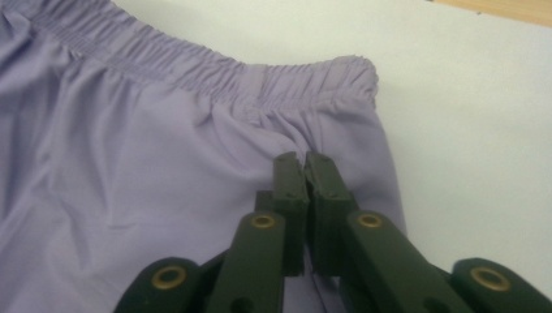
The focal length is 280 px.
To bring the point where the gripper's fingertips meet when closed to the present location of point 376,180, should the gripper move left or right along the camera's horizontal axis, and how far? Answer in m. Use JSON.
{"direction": "right", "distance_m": 0.031}

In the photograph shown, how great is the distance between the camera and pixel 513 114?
0.167m

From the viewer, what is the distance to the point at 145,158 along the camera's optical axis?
13.3 centimetres

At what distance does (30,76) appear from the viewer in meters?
0.161

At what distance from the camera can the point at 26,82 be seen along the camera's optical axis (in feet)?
0.525

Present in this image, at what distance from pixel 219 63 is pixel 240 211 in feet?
0.279

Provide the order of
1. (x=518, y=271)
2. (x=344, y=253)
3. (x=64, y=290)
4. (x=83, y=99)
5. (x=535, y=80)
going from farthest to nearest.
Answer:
1. (x=535, y=80)
2. (x=83, y=99)
3. (x=518, y=271)
4. (x=64, y=290)
5. (x=344, y=253)

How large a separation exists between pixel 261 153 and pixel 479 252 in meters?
0.117

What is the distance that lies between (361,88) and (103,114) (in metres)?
0.133

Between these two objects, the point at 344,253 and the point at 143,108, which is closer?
the point at 344,253

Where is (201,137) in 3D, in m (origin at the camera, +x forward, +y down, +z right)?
(0.131, -0.009, -0.034)

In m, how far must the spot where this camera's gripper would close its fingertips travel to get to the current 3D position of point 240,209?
0.029

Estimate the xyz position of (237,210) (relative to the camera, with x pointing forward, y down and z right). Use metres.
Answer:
(0.119, 0.023, -0.016)

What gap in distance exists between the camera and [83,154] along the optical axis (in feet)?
0.471

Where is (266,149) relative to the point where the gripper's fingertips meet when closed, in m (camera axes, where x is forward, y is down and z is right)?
(0.007, -0.010, -0.013)

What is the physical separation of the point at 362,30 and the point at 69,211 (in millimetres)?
210

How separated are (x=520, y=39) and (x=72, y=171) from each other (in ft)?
0.933

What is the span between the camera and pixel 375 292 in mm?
51

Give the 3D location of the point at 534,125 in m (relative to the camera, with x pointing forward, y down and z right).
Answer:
(0.163, -0.018, 0.150)

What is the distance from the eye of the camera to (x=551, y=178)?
15.0cm

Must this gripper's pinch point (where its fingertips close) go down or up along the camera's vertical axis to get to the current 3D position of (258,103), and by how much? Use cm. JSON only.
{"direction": "up", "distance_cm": 3.2}

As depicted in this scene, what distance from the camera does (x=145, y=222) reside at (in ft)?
0.392

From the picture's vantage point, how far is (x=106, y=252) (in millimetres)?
115

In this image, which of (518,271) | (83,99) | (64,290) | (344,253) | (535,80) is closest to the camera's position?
(344,253)

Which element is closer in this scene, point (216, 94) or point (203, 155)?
point (203, 155)
